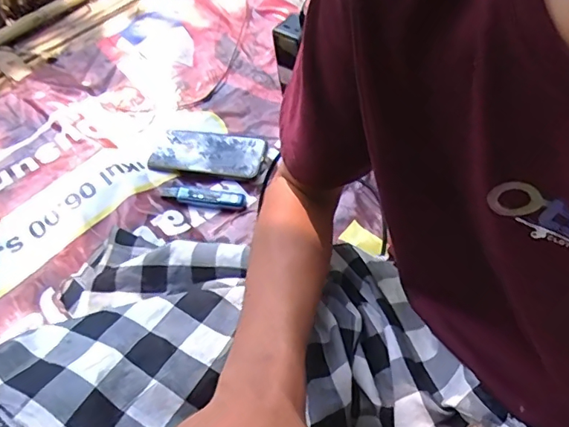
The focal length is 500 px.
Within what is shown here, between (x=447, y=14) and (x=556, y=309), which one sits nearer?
(x=447, y=14)

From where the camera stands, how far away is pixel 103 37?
0.925 m

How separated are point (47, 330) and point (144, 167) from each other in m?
0.362

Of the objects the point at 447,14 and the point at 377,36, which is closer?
the point at 447,14

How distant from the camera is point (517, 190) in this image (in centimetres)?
26.2

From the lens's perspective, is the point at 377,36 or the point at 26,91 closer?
the point at 377,36

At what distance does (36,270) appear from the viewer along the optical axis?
2.160ft

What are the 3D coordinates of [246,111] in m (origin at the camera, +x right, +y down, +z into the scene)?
(-0.060, -0.162, 0.790)

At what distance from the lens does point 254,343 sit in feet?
1.031

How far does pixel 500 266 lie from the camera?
0.999 ft

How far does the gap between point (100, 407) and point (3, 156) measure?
551mm

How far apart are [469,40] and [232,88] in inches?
24.50

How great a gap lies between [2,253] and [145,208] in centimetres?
20.3

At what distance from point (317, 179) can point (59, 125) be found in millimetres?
551

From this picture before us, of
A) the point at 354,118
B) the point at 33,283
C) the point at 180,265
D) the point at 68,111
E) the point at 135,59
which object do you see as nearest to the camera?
the point at 354,118

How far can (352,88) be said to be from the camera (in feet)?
0.980

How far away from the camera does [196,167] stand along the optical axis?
73.5 centimetres

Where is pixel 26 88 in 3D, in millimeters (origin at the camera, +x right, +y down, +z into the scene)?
(-438, -212, 843)

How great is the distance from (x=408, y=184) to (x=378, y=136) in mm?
38

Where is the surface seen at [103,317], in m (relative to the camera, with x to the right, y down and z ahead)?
(-0.154, 0.088, 0.421)

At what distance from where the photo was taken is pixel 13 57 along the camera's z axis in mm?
902

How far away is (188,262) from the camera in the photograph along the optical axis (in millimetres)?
534

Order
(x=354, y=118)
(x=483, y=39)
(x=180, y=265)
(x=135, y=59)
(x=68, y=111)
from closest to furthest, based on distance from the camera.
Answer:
(x=483, y=39), (x=354, y=118), (x=180, y=265), (x=68, y=111), (x=135, y=59)
